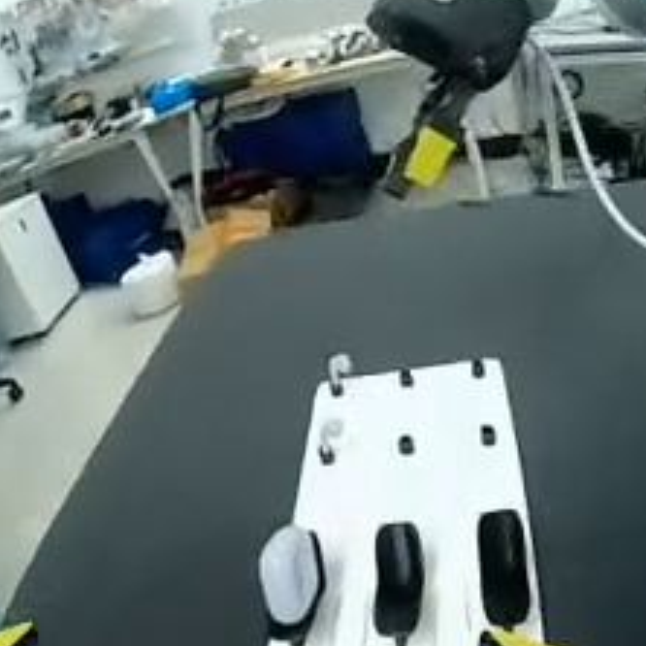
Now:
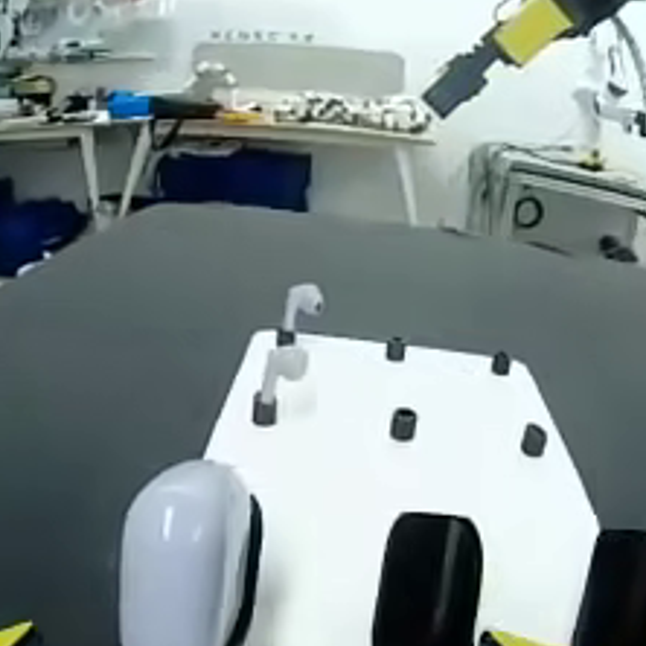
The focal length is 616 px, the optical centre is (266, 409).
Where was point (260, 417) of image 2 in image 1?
[325, 460]
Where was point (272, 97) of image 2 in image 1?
[298, 45]
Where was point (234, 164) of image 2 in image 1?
[284, 119]
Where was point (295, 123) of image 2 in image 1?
[327, 67]
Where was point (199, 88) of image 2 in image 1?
[228, 58]
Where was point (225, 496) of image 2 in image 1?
[293, 548]
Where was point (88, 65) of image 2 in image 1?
[117, 68]
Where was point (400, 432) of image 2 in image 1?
[404, 451]
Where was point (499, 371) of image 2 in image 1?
[477, 374]
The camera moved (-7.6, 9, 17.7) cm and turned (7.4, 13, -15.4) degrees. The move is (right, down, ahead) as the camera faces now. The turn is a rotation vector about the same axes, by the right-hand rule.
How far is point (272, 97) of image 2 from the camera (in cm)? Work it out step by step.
Match in image 1: (298, 45)
Lens distortion: too large to triangulate
Estimated depth ≈ 269.4 cm
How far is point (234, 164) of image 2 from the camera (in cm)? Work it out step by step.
Match in image 1: (284, 119)
Lens distortion: too large to triangulate
Estimated depth ≈ 263.1 cm
